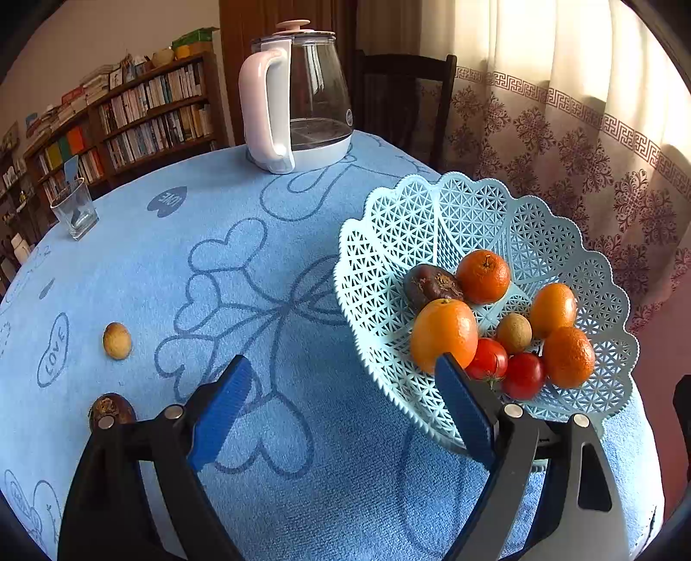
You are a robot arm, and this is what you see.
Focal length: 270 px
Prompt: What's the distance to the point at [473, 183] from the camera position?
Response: About 19.6 cm.

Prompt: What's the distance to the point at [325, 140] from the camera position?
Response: About 29.9 cm.

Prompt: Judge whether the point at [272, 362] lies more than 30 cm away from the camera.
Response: No.

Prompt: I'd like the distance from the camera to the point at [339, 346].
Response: About 15.8 cm.

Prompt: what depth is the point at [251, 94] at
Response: About 19.3 cm.

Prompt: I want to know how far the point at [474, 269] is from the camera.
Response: About 16.0 cm.

